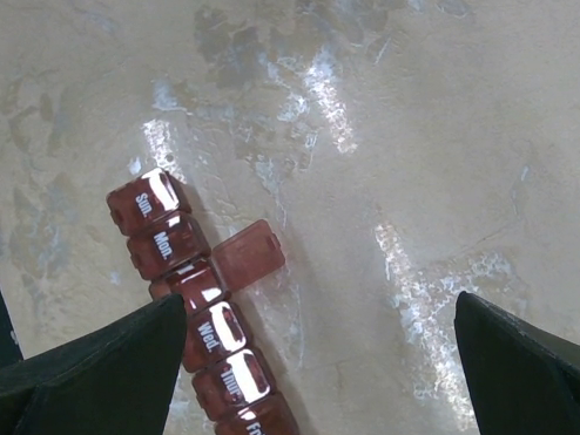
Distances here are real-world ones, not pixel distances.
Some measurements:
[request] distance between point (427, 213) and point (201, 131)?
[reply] 14.8 centimeters
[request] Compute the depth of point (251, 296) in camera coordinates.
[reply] 27.5 centimeters
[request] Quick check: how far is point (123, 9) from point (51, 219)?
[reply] 14.4 centimeters
